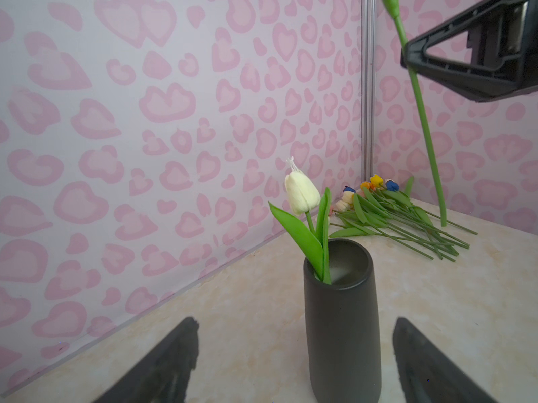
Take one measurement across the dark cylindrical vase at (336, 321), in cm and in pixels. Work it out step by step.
Physical size ≈ 7.7 cm
Edge pixels: (306, 324), (378, 319)
Size in the image = √((378 - 306)² + (324 - 319)²) = 72 px
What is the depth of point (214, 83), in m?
0.484
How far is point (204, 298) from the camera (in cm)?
49.4
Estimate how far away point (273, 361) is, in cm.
36.2
